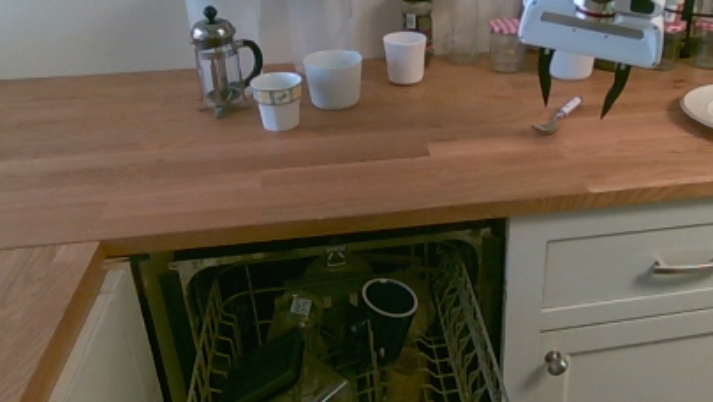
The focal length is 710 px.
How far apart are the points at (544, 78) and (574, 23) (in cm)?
9.8
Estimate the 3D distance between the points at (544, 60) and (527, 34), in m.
0.049
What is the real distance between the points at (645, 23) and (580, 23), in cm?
8.7
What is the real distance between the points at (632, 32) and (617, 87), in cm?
8.7
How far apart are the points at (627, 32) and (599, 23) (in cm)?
3.9
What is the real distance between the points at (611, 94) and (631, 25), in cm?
11.1
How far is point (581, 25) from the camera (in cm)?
96.7
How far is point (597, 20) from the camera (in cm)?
94.1
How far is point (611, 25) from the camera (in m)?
0.955
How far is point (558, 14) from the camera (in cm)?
96.9
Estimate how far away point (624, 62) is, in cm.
98.2
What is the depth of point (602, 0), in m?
0.795
